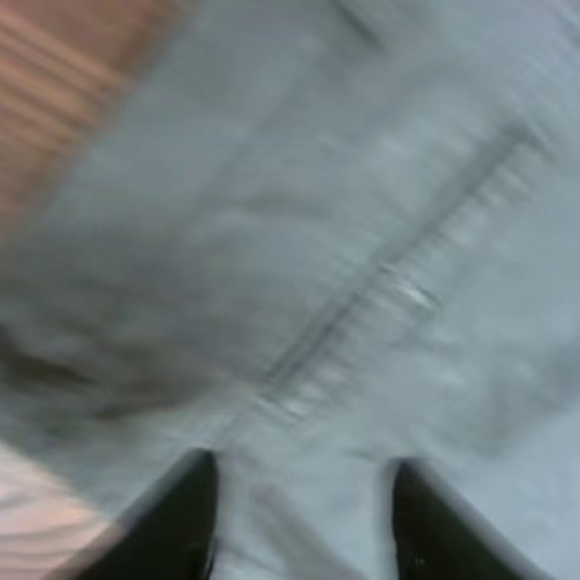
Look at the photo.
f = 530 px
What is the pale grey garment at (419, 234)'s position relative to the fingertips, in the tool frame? About 4.4 cm to the right, 0.3 cm up and 12.1 cm forward.
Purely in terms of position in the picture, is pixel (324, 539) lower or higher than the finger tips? In the picture, pixel (324, 539) appears lower than the finger tips.
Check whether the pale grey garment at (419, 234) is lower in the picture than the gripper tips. No.
